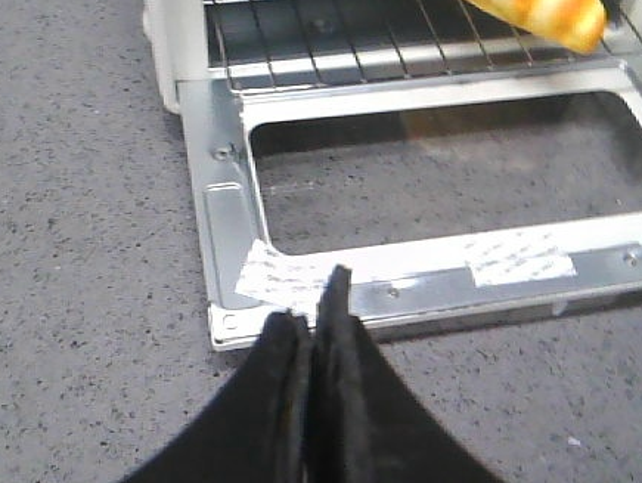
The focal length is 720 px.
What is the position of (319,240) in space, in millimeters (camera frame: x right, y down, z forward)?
(-1, -1, 390)

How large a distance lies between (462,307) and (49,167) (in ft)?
0.80

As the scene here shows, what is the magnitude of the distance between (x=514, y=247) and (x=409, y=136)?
119 mm

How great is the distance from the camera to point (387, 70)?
0.41 m

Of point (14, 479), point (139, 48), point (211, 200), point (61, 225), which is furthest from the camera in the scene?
point (139, 48)

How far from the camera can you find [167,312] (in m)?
0.36

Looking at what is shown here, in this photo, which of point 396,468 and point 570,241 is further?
point 570,241

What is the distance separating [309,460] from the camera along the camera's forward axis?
0.356 feet

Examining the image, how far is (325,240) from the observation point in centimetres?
39.0

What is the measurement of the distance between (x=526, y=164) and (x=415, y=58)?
9.2 cm

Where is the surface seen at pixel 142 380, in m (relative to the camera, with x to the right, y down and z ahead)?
(-0.081, 0.063, 0.334)

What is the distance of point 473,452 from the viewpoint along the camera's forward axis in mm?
324

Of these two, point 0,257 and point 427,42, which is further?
point 427,42

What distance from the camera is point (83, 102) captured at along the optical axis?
443 mm

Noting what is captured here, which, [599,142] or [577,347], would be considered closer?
[577,347]

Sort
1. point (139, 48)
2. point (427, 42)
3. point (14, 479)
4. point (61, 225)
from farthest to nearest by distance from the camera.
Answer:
point (139, 48) > point (427, 42) > point (61, 225) > point (14, 479)

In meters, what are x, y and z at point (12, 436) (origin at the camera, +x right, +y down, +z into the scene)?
(-0.131, 0.083, 0.316)

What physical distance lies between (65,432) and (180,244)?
10.8cm

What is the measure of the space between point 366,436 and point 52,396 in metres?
0.28

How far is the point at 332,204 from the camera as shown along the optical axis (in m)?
0.41

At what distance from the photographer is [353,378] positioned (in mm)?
96

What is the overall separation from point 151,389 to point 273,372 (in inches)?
9.74

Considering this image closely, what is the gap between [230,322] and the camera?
1.029 ft
